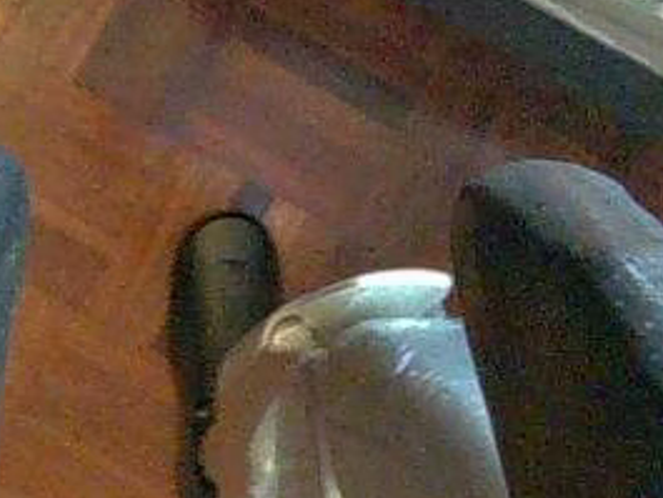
Could you estimate how far the surface at [334, 1] is from the camera in m? Round it. Tell me briefly.
Answer:
It's about 0.65 m away.
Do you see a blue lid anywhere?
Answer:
no
Locate a wood floor with one point.
Answer:
[91, 46]
